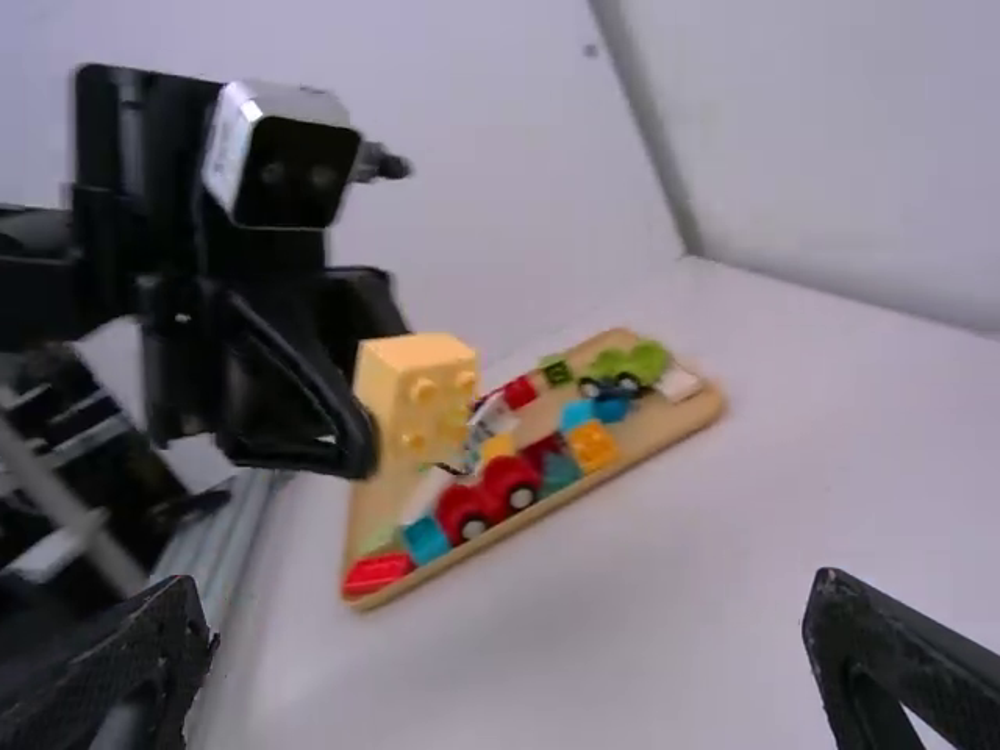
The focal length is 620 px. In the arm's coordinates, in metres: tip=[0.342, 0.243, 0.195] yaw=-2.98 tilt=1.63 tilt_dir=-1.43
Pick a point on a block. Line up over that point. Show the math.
Block: pixel (416, 396)
Where the gripper would land: below the picture
Gap right in the picture: about -0.026 m
Gap up in the picture: about 0.090 m
Picture right, in the arm's axes = (cos(yaw), sin(yaw)) = (cos(-2.98), sin(-2.98)) = (-0.987, -0.161)
Picture up, in the arm's axes = (-sin(yaw), cos(yaw)) = (0.161, -0.987)
Move = gap right * picture right + gap up * picture up = -0.026 * (-0.987, -0.161) + 0.090 * (0.161, -0.987) = (0.040, -0.085) m
New position = tip + move = (0.342, 0.243) + (0.040, -0.085) = (0.382, 0.158) m
Length of the move = sqrt(0.040^2 + (-0.085)^2) = 0.094 m
Lined up before the move (within 0.02 m)? 0.094 >= 0.02, so no
